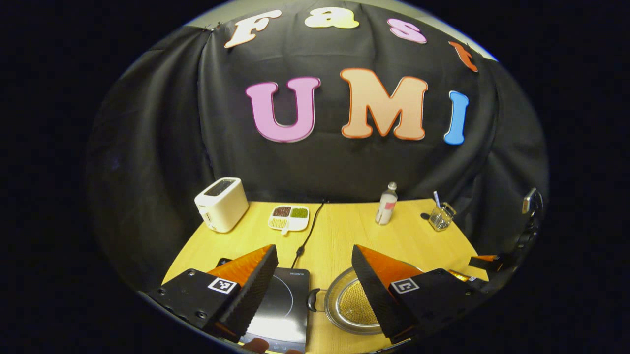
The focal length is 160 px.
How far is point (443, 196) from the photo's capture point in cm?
64.5

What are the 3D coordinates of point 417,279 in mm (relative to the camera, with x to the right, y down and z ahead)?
(64, 72, 63)

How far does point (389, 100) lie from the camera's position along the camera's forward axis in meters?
0.458

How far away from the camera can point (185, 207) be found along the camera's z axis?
0.511m

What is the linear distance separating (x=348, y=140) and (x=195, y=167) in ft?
2.289

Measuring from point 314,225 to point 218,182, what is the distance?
1.512 ft

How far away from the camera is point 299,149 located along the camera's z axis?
61.2cm

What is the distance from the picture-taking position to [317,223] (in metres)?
0.583

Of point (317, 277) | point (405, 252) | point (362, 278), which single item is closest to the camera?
point (362, 278)

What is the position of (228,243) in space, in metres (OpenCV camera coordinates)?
(-0.313, 0.265, 0.462)

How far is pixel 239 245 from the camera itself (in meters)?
0.460

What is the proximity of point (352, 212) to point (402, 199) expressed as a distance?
0.909 feet

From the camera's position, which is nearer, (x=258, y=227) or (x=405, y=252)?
(x=405, y=252)

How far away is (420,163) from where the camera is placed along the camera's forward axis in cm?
57.2

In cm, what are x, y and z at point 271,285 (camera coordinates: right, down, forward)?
(-10.7, 29.6, 28.7)

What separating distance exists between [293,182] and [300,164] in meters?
0.107

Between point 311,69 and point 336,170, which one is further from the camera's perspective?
point 336,170

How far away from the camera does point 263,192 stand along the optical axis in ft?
2.444

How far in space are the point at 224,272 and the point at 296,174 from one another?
59.9 centimetres

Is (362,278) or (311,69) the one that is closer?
(362,278)

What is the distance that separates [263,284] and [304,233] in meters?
0.462

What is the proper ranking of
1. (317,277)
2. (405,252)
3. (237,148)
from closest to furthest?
(317,277), (405,252), (237,148)

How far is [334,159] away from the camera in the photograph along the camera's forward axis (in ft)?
2.035
